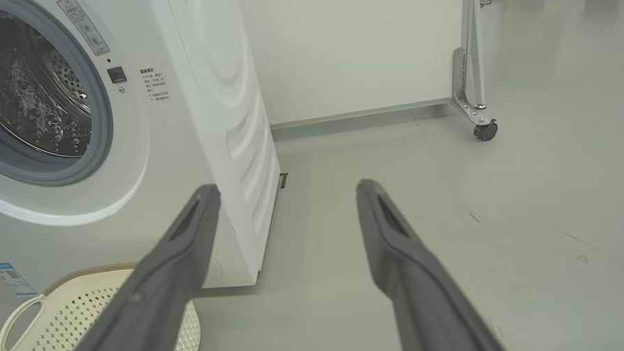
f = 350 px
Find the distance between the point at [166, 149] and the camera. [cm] 50.6
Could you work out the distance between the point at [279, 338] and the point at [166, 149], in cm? 37.1
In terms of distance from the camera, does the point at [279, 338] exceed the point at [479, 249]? No
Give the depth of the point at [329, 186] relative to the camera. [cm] 96.8
